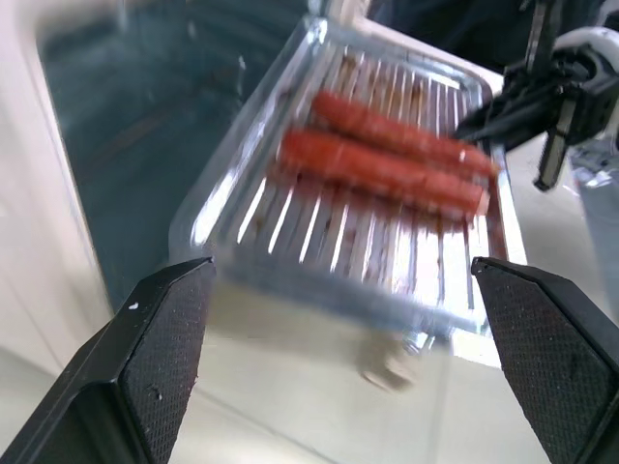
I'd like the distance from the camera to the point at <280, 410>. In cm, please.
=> The camera is 19.8 centimetres from the point at <280, 410>.
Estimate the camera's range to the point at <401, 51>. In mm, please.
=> That's 314 millimetres.
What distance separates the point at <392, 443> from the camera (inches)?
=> It's roughly 8.0 inches from the lens.
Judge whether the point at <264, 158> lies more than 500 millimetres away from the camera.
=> no
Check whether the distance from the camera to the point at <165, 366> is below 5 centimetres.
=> no
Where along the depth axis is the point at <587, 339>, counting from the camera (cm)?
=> I'd say 6.2 centimetres.
